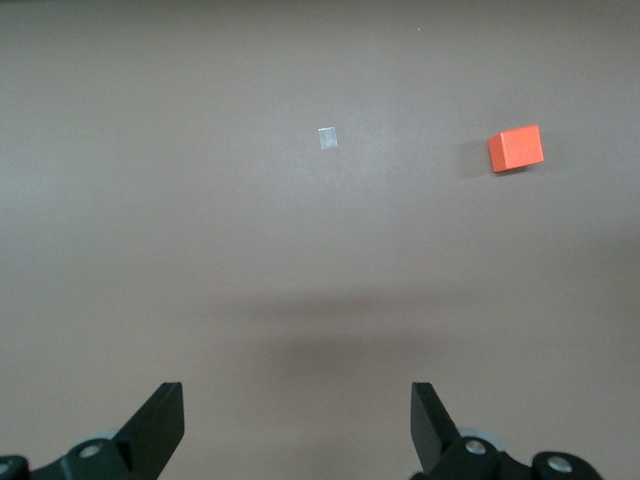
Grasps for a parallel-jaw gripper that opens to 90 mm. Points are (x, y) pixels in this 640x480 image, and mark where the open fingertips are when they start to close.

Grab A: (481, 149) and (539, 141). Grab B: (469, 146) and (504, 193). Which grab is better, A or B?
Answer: A

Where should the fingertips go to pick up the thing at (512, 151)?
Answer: [[510, 120], [510, 183]]

